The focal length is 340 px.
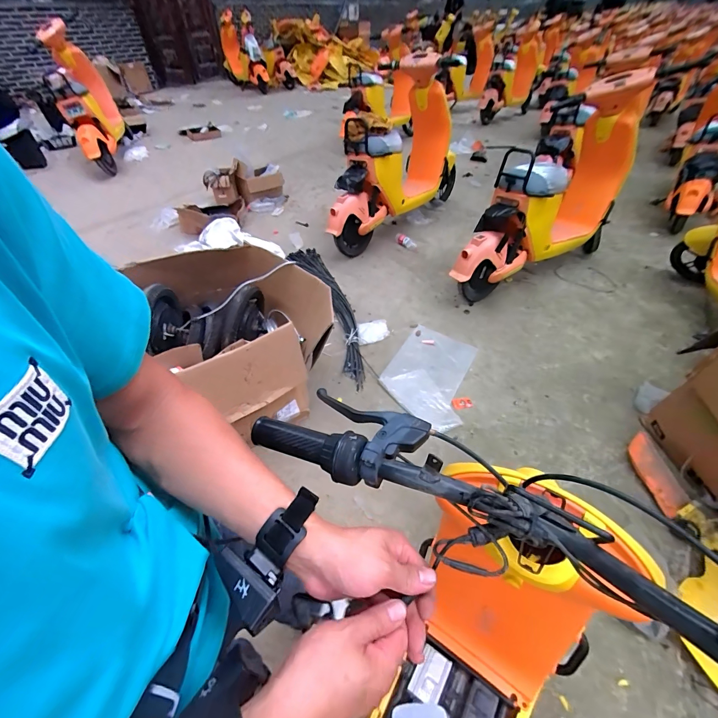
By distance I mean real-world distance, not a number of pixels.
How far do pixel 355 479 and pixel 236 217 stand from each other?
242.3 cm

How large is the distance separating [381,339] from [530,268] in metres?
1.33

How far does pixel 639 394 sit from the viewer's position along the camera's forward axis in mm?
1649

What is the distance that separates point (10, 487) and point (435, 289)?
2.26 metres

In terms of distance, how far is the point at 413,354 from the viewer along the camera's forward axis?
1.82 meters

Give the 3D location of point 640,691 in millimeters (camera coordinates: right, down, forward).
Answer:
(785, 927, 942)

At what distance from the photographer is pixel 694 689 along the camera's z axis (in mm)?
948

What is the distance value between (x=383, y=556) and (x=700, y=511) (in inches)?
63.67

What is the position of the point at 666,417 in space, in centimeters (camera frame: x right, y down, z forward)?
(128.6, 24.5, 141.4)

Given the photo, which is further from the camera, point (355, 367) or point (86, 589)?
point (355, 367)

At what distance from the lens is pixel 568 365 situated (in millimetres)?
1805

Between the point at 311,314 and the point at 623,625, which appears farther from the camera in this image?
the point at 311,314

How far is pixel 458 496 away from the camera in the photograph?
335mm

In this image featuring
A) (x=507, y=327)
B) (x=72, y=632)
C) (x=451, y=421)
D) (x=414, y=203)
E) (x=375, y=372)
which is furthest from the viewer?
(x=414, y=203)

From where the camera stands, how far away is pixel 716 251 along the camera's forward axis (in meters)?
1.99

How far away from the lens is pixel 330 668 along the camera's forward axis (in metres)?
0.25

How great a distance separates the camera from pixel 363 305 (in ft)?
6.83

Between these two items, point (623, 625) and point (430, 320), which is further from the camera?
point (430, 320)

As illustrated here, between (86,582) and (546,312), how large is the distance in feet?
7.66

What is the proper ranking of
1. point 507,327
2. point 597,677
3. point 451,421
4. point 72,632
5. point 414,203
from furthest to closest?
point 414,203 > point 507,327 > point 451,421 > point 597,677 > point 72,632

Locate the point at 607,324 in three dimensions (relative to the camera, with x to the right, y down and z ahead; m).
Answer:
(1.452, -0.201, 1.973)

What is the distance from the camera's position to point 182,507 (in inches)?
13.69

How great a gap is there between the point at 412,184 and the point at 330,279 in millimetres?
1122
